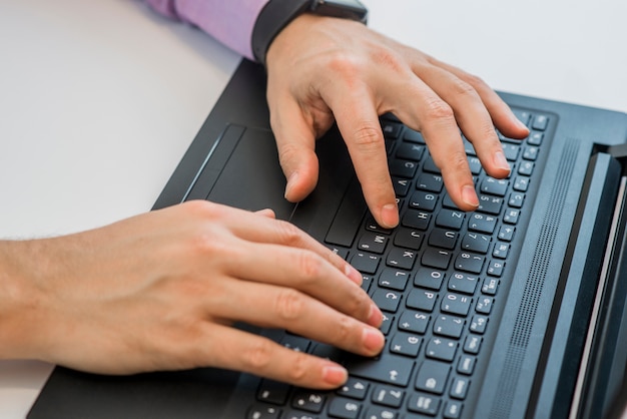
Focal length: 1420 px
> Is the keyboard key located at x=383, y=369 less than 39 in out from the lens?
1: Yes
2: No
1
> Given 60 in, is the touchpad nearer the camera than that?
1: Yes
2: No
1
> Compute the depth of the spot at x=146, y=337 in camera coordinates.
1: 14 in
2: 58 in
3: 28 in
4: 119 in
3
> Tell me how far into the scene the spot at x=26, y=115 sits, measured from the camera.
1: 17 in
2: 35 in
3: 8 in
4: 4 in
2
